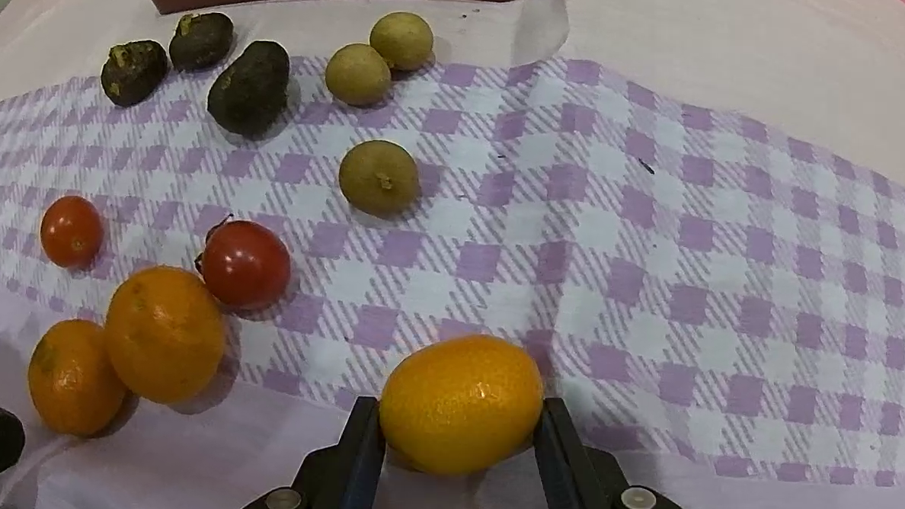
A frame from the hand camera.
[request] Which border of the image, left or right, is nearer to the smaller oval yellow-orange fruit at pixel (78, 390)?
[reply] Left
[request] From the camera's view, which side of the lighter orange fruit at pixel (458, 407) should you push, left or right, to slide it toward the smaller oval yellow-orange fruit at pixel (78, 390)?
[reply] Right
